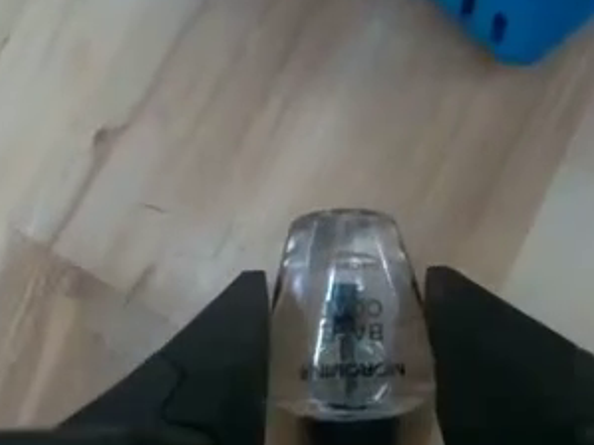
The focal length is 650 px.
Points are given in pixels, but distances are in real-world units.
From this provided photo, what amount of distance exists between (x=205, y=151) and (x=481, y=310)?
5.8 cm

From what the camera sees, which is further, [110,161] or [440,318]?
[110,161]

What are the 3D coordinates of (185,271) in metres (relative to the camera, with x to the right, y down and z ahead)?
(-0.020, 0.009, 0.115)

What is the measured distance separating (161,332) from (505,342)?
60 mm

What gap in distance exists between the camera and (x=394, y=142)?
0.382 feet

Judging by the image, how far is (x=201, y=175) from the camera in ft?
0.386

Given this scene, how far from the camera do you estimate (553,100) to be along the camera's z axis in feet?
0.381

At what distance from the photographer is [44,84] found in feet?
0.405

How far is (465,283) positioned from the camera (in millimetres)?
98

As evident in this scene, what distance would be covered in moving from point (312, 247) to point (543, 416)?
50mm

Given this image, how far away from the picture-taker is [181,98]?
121 millimetres

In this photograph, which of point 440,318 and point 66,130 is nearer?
point 440,318

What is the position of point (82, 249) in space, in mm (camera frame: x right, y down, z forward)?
(-39, 5, 117)

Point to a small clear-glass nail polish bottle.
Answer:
(344, 318)

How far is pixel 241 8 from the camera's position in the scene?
0.124 m

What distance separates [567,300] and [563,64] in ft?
0.142

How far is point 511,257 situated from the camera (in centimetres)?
11.1
